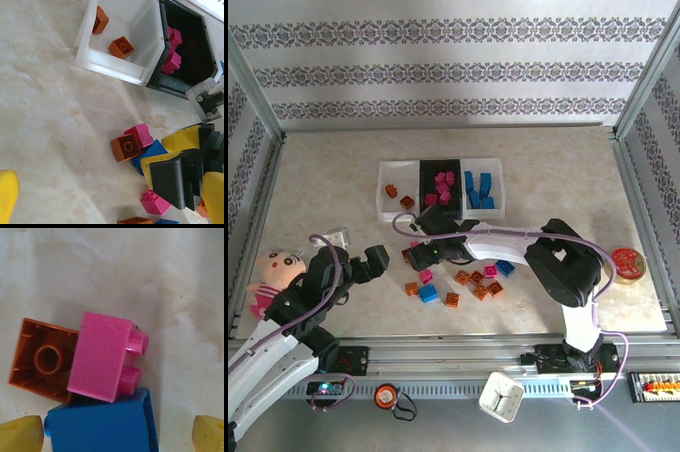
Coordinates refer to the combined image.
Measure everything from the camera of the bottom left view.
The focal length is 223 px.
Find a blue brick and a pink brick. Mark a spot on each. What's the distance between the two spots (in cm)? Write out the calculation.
Blue brick: pixel (102, 439), depth ≈ 8.3 cm
Pink brick: pixel (105, 357), depth ≈ 8.3 cm
Gap across the image ≈ 3.1 cm
Depth gap = 8.3 − 8.3 = 0.0 cm
Total distance = √(gap across the image² + depth gap²) = √(3.1² + 0.0²) = 3.1 cm
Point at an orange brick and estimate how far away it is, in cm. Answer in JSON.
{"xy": [44, 357], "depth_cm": 10.4}
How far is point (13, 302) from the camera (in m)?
0.129
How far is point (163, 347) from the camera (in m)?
0.109
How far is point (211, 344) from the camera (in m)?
0.104
